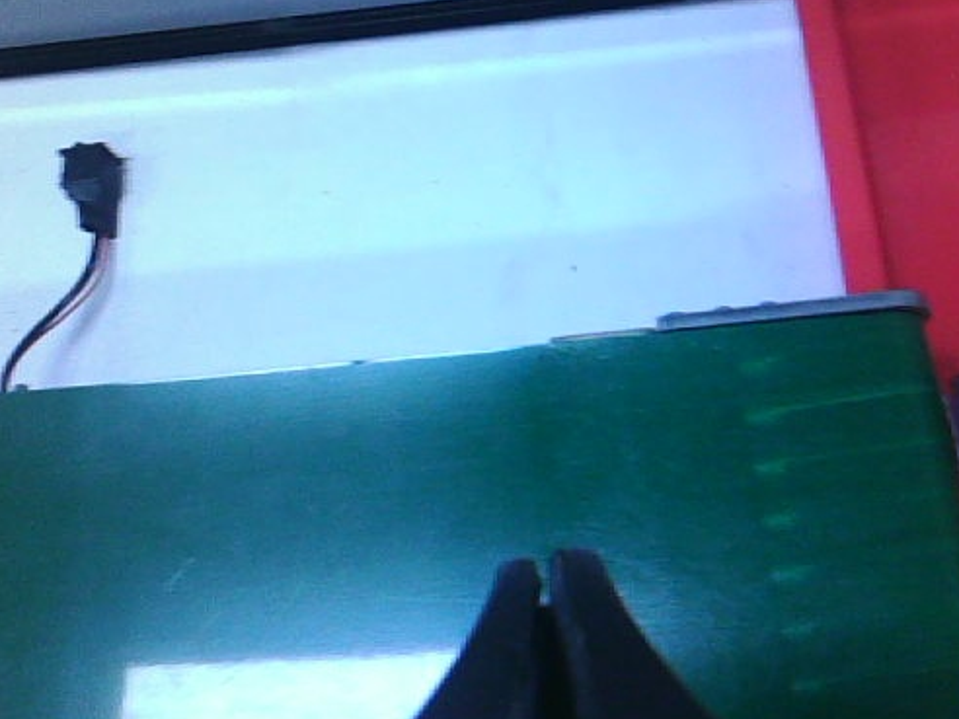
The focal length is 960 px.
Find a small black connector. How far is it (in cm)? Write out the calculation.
Pixel: (92, 174)
Edges: (92, 145), (92, 232)
Apparent size = 232 - 145 = 87 px
Real size: about 3.7 cm
Distance = focal length * real size / apparent size = 960 * 3.7 / 87 = 40.8 cm
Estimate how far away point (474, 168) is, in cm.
39.5
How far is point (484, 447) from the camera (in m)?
0.281
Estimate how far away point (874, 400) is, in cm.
27.3
